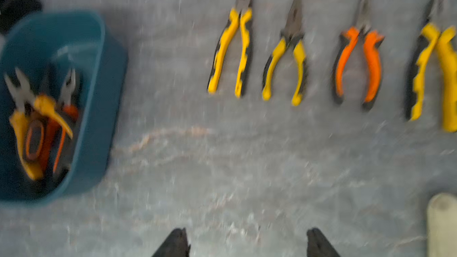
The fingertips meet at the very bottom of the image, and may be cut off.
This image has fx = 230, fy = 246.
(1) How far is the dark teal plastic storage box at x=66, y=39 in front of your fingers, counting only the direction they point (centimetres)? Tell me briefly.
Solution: 31.3 cm or so.
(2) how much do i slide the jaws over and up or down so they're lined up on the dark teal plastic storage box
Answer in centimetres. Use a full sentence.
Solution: Move 28.8 cm left and 2.4 cm up to align with the dark teal plastic storage box.
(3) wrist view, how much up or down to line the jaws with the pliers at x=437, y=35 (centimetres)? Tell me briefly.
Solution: 4.2 cm up.
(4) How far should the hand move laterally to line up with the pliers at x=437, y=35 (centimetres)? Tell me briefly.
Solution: About 24.1 cm right, I think.
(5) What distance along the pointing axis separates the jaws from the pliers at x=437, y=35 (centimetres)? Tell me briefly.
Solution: Something like 23.6 cm.
